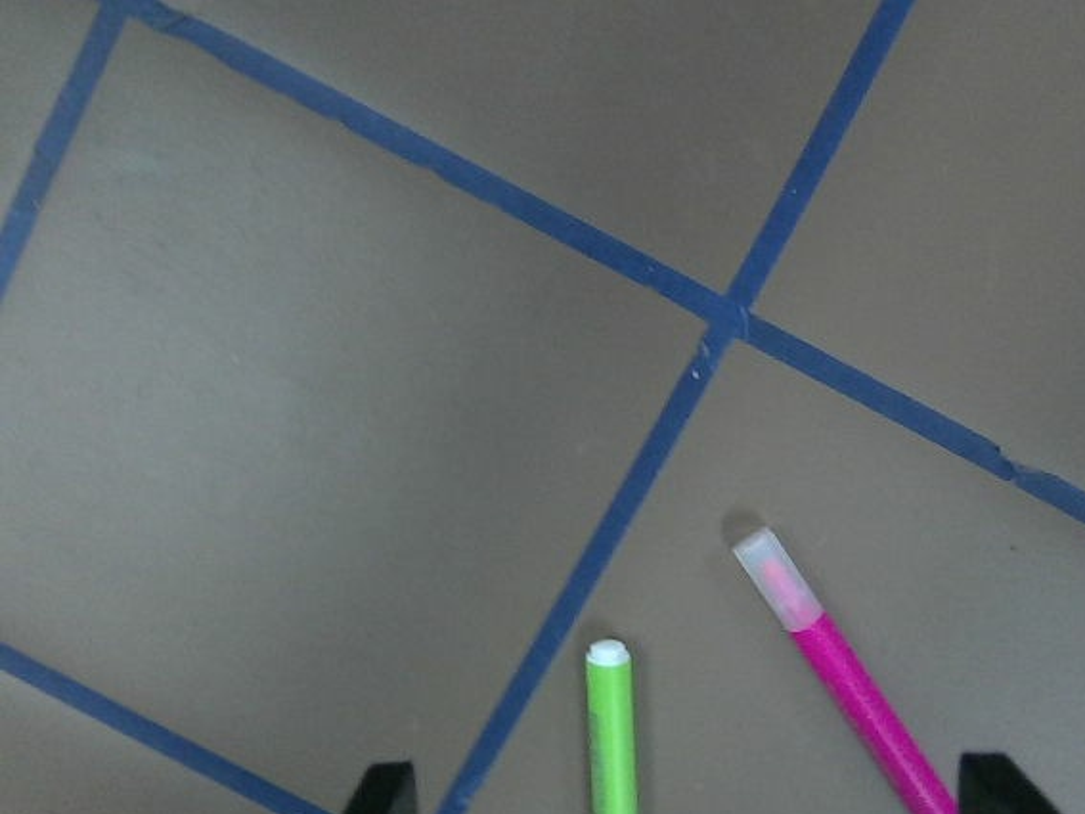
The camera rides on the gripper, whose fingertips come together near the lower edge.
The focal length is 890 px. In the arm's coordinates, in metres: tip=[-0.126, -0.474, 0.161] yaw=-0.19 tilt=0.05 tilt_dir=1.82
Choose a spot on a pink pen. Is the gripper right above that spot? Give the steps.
Pink pen: at (762, 558)
Spot straight below the gripper: (659, 586)
Error right in the image ≈ 0.037 m
Error up in the image ≈ 0.011 m
Image right, in the arm's axes = (cos(yaw), sin(yaw)) = (cos(-0.19), sin(-0.19)) = (0.982, -0.189)
Image up, in the arm's axes = (-sin(yaw), cos(yaw)) = (0.189, 0.982)
Move = error right × image right + error up × image up = 0.037 × (0.982, -0.189) + 0.011 × (0.189, 0.982) = (0.038, 0.004) m
Target = tip + move = (-0.126, -0.474) + (0.038, 0.004) = (-0.088, -0.470) m
Distance to move = √(0.038² + 0.004²) = 0.038 m
Lined up (within 0.02 m)? 0.038 ≥ 0.02, so no
